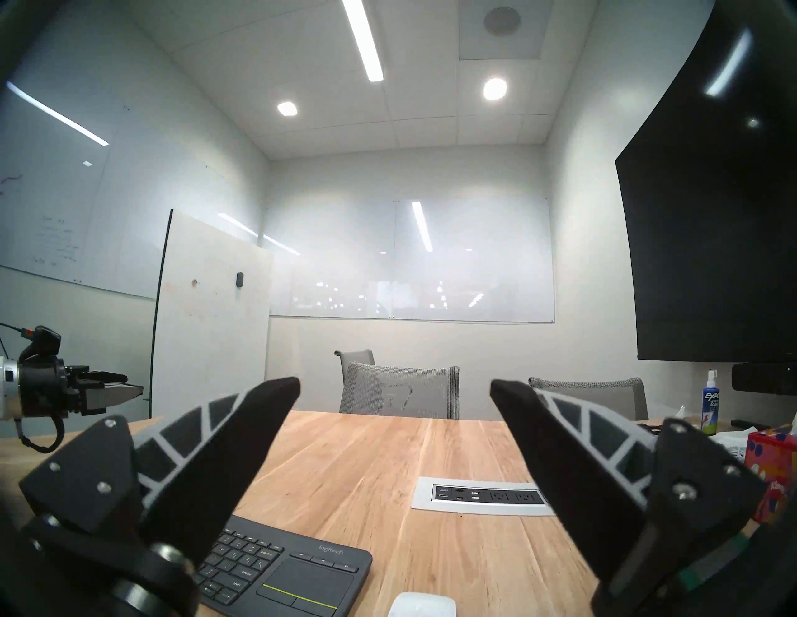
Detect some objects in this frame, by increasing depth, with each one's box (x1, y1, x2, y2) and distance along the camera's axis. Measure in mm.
black keyboard: [194, 516, 372, 617]; 253 mm
gray mesh chair: [528, 377, 648, 420]; 1027 mm
gray mesh chair: [340, 362, 459, 420]; 1200 mm
gray mesh chair: [334, 349, 375, 384]; 2217 mm
white mobile whiteboard: [150, 210, 273, 422]; 2275 mm
wall-mounted whiteboard: [264, 194, 554, 322]; 2875 mm

